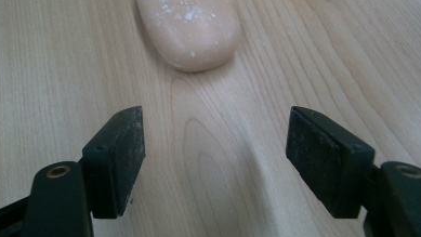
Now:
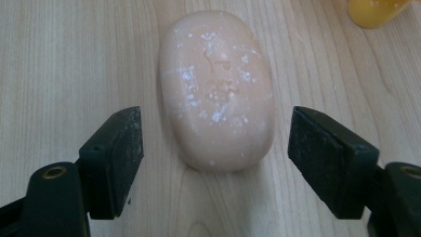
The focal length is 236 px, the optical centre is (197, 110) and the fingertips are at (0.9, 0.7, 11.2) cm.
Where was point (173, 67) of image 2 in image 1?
out of view
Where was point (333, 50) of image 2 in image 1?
out of view
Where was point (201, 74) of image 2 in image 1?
out of view
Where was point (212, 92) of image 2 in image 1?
[182, 0]
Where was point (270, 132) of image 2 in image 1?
[236, 25]
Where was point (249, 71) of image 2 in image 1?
out of view
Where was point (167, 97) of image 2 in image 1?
[145, 15]
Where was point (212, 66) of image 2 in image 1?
out of view
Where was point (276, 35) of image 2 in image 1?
out of view
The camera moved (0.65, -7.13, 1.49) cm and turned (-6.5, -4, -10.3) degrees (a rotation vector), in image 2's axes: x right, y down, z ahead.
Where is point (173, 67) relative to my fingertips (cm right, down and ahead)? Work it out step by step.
Same point in image 1: out of view, so can't triangulate
Estimated depth ≈ 12.1 cm
Right of the camera = (x − centre x) × depth / focal length = (173 − 197) × 12.1 / 236 = -1.2 cm
Down from the camera = (y − centre y) × depth / focal length = (67 − 110) × 12.1 / 236 = -2.2 cm
From the fingertips = (right, down, depth) − fingertips = (-1.2, -2.2, 12.1) − (0.9, 0.7, 11.2) = (-2.1, -2.9, 0.9) cm
Between the fingers? no
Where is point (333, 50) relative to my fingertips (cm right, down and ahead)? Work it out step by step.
Same point in image 1: out of view, so can't triangulate
Estimated depth ≈ 15.3 cm
Right of the camera = (x − centre x) × depth / focal length = (333 − 197) × 15.3 / 236 = 8.8 cm
Down from the camera = (y − centre y) × depth / focal length = (50 − 110) × 15.3 / 236 = -3.9 cm
From the fingertips = (right, down, depth) − fingertips = (8.8, -3.9, 15.3) − (0.9, 0.7, 11.2) = (7.9, -4.6, 4.1) cm
Between the fingers? no
